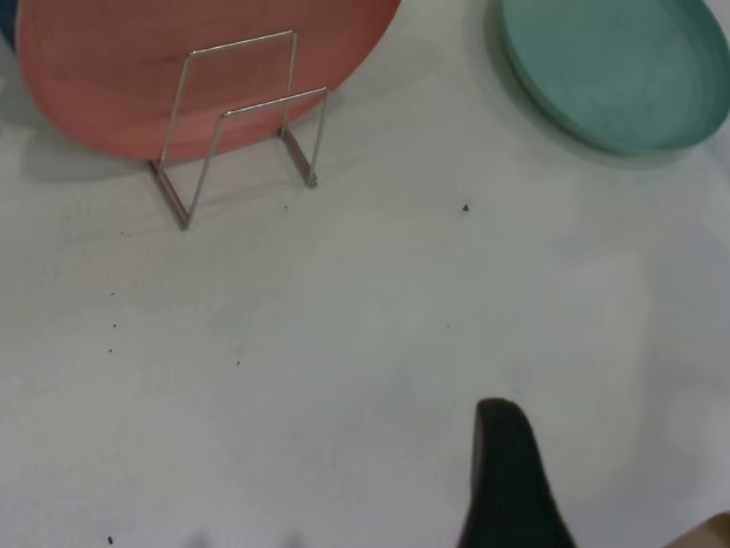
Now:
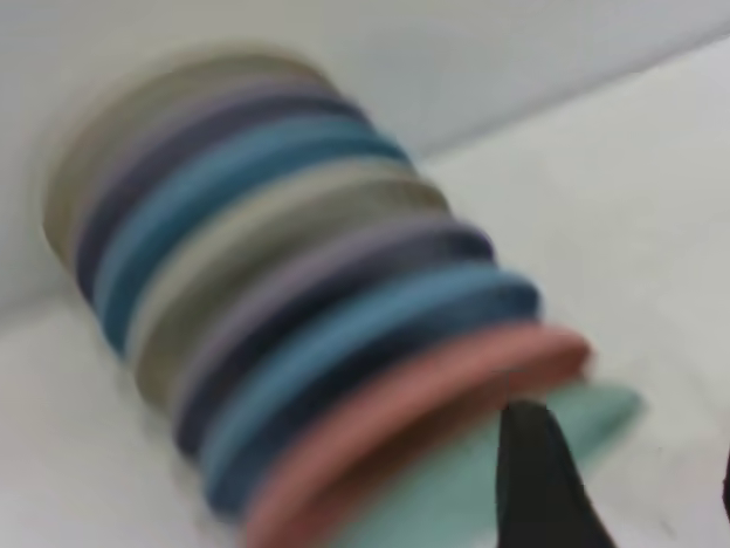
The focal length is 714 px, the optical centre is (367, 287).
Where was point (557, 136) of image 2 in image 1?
out of view
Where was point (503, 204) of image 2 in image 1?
out of view
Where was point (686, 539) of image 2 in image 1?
[485, 218]
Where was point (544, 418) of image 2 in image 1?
on the gripper
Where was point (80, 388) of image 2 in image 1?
out of view
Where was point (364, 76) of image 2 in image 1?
out of view
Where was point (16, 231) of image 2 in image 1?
out of view
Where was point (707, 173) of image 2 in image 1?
out of view
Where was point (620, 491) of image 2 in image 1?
[436, 169]
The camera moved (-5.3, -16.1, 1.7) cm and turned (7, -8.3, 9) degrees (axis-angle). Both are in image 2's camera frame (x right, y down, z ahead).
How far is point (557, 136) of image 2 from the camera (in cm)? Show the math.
Match in image 1: out of view, so can't triangulate
Estimated depth ≈ 59.1 cm
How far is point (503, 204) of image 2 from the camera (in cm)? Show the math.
Match in image 1: out of view, so can't triangulate
Estimated depth ≈ 55.3 cm
